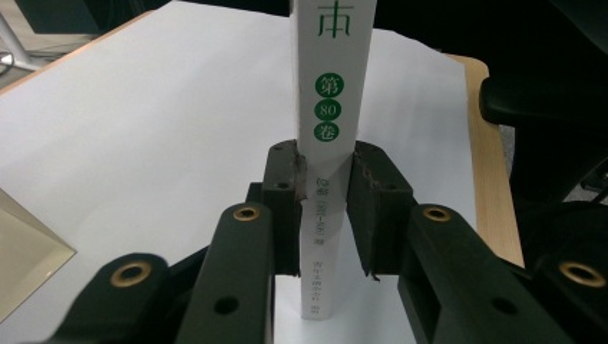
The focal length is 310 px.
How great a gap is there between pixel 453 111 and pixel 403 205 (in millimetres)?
306

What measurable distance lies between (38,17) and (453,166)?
2.22 meters

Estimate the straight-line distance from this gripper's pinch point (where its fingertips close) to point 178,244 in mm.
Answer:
156

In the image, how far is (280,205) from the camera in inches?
3.17

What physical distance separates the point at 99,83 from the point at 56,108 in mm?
55

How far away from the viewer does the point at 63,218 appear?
236 mm

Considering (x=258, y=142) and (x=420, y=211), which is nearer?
(x=420, y=211)

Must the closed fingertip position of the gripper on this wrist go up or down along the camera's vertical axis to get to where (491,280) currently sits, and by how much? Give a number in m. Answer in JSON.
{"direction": "down", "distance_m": 0.017}

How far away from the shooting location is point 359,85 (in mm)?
85

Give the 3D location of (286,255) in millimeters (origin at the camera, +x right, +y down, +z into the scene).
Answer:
(-5, 23, 84)

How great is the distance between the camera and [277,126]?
0.32m

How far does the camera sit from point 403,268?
80mm

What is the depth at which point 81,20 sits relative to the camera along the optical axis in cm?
160.8

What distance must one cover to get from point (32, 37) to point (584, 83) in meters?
2.59

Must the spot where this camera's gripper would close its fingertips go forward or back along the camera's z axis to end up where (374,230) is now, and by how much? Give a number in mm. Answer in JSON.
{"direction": "back", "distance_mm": 31}

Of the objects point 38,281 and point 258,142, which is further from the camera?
point 258,142

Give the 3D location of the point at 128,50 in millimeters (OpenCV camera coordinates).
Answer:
(-241, -167, 425)

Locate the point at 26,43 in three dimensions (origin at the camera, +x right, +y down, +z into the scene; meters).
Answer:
(-1.633, -0.756, 1.824)

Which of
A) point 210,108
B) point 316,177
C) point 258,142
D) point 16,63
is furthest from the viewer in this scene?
point 16,63

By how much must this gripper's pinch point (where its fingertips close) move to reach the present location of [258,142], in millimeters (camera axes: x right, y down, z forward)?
(-52, -30, 186)

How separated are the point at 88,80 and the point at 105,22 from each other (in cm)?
163.0

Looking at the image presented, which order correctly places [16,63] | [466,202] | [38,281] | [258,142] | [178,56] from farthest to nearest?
[16,63]
[178,56]
[258,142]
[466,202]
[38,281]

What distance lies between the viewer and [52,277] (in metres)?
0.20

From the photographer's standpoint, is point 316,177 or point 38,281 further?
point 38,281

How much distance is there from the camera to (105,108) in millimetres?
333

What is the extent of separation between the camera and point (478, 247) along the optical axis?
63 millimetres

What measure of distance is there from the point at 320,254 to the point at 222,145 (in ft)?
0.62
